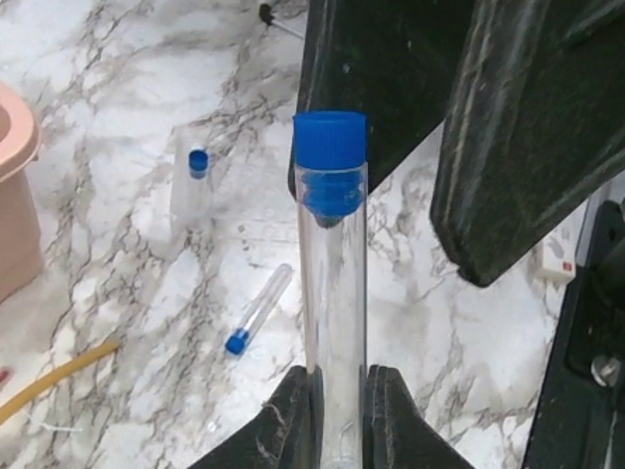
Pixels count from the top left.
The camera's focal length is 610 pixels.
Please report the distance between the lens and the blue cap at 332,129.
11 cm

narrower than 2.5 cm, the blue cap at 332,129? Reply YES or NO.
YES

